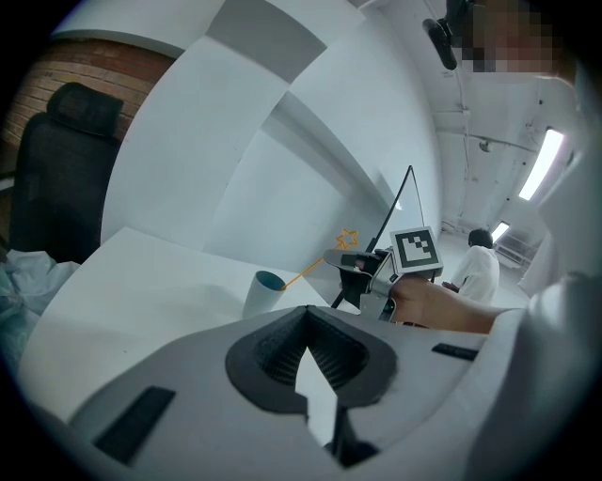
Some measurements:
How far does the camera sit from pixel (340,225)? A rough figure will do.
Around 1.07 metres
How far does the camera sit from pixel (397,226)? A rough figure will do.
Around 0.93 metres
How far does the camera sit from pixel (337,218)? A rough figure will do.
Around 1.02 metres
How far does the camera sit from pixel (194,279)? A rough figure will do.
Around 0.33 metres
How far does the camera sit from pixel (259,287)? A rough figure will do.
Around 0.28 metres
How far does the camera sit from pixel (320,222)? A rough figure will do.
Around 0.95 metres
